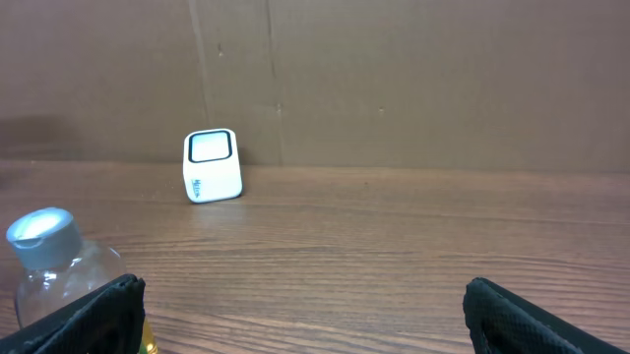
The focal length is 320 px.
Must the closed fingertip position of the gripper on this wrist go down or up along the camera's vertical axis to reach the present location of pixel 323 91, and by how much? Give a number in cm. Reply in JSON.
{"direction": "up", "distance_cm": 18.9}

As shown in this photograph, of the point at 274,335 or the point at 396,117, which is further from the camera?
the point at 396,117

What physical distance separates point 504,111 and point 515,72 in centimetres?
6.6

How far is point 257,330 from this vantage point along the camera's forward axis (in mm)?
301

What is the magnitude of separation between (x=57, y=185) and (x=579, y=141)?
3.186ft

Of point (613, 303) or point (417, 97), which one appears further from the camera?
point (417, 97)

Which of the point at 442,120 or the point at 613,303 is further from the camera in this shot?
the point at 442,120

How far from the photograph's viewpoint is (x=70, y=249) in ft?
0.626

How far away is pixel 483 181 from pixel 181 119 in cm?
59.4

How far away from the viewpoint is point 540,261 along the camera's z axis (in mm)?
368

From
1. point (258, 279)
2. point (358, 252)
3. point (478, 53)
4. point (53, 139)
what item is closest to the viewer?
point (258, 279)

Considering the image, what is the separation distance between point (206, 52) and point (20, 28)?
1.321ft

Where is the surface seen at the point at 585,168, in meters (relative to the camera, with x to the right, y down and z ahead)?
(0.487, -0.012, 0.564)

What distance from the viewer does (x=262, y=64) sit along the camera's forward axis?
1.922 feet

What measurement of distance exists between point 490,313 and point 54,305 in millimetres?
227

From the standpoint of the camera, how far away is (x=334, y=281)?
0.353 m

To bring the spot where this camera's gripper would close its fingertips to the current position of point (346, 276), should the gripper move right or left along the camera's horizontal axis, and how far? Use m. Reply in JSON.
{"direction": "right", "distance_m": 0.038}

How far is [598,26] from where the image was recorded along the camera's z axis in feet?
1.561

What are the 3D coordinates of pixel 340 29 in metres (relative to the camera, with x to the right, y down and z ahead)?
(0.047, -0.249, 0.539)

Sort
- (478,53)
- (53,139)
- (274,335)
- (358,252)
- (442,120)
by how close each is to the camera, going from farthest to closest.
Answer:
1. (53,139)
2. (442,120)
3. (478,53)
4. (358,252)
5. (274,335)

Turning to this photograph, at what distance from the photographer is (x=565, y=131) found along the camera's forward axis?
54.3cm

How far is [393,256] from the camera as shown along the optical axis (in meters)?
0.388

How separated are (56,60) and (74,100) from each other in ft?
0.276

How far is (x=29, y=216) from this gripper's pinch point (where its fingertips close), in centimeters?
19.3

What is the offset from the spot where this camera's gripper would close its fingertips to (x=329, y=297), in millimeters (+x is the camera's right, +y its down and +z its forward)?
(18, 93, 239)

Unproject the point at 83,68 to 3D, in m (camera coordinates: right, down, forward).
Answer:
(-0.475, -0.223, 0.655)

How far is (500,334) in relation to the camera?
0.078 meters
